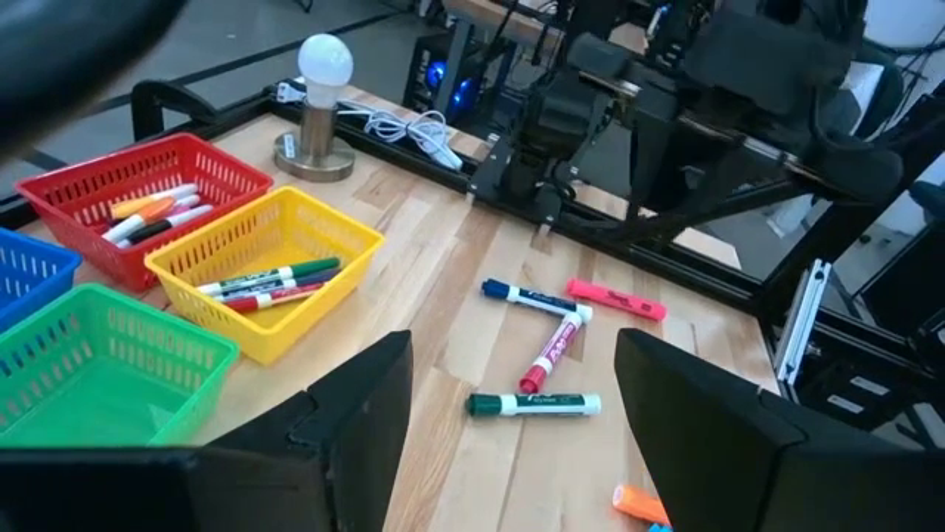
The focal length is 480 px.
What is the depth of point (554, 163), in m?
0.612
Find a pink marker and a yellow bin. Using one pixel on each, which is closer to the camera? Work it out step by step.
Pink marker: at (585, 290), depth: about 54.3 cm
Yellow bin: at (284, 231), depth: about 46.1 cm
Compare the depths: 46.1 < 54.3
Closer: yellow bin
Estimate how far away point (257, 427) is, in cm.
6.3
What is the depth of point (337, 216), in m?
0.440
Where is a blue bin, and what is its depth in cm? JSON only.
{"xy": [37, 265], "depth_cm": 32.2}
